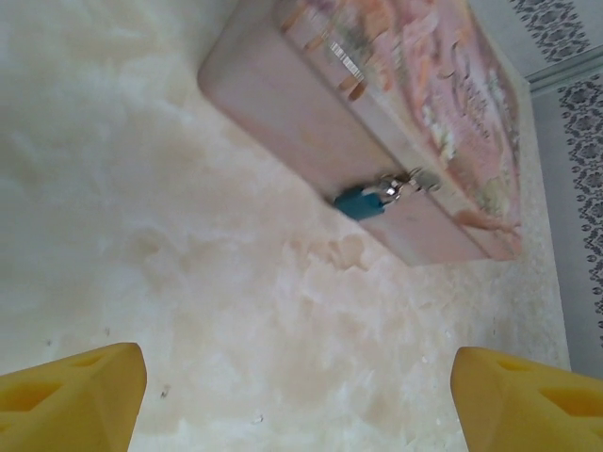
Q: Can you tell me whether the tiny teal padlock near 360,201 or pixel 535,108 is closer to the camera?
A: the tiny teal padlock near 360,201
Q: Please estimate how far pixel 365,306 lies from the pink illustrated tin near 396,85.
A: 0.157 metres
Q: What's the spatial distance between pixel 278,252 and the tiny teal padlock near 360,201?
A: 0.061 metres
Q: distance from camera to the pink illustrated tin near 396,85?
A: 0.188 metres
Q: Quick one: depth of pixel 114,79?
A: 0.176 metres
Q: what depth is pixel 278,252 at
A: 0.227 metres
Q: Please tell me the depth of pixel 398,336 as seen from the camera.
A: 0.297 metres
